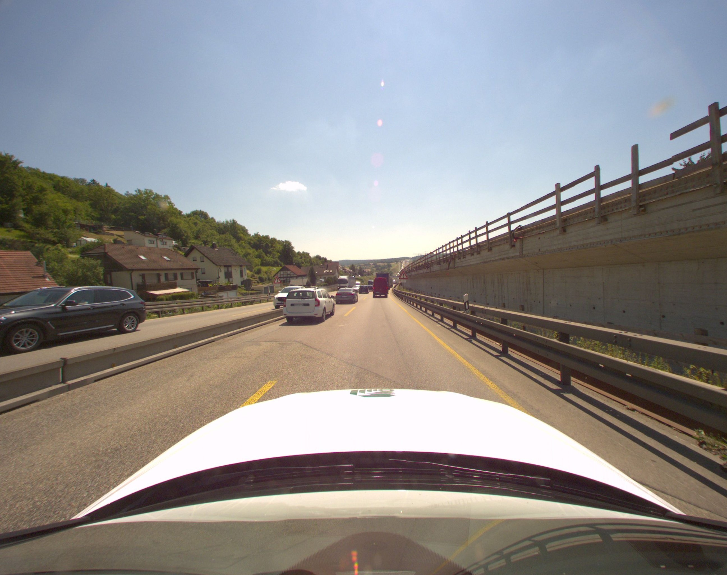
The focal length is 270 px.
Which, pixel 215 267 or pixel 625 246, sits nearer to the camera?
pixel 625 246

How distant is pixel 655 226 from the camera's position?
6515mm

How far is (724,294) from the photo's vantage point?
20.0 feet

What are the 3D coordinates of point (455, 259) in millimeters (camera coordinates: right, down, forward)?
(7035, -2061, 21890)

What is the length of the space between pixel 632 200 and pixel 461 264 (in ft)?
44.7

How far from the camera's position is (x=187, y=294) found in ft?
139

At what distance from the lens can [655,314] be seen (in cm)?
758

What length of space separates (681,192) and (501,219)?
802 centimetres

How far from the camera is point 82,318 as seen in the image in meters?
8.16

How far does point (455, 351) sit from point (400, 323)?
4938 mm

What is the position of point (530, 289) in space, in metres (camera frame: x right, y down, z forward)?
(8.04, 0.16, 13.51)

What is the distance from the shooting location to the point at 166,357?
6.07 metres

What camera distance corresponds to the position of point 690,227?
19.1 ft

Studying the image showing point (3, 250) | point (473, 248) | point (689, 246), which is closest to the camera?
point (689, 246)

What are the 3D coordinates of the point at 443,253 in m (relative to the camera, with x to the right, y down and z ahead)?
(6.92, -2.95, 25.19)

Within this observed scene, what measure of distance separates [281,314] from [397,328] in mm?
6660

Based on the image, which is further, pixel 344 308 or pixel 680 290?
pixel 344 308

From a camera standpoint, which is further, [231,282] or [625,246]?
[231,282]

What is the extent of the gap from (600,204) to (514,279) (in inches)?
289

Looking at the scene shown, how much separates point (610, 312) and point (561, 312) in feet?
7.50

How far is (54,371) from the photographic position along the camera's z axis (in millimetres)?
4064

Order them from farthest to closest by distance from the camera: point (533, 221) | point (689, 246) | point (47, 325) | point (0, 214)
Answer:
point (0, 214), point (533, 221), point (47, 325), point (689, 246)

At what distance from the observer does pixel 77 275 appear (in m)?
32.3
